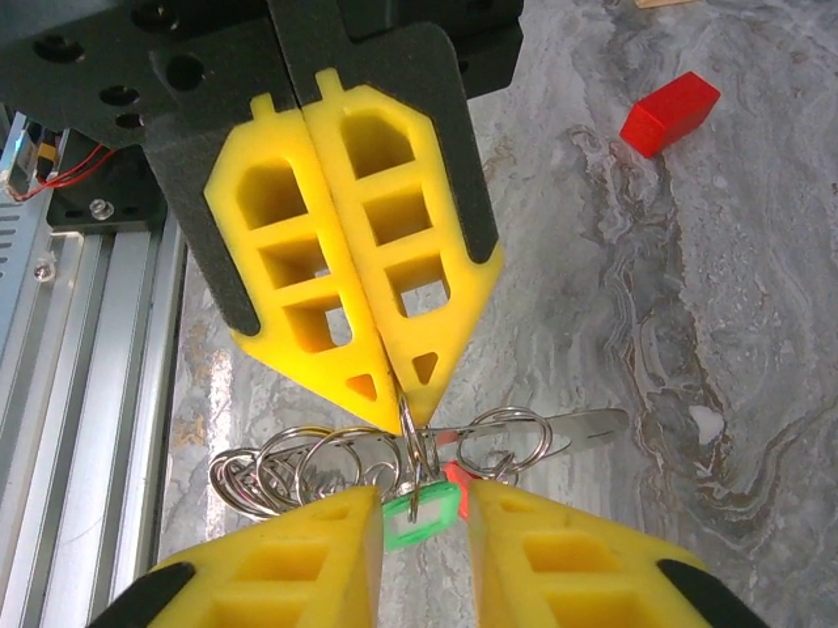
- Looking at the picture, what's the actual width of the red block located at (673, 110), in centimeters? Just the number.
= 3.7
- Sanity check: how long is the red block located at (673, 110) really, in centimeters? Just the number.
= 6.8
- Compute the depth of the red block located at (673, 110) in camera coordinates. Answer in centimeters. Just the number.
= 34.6
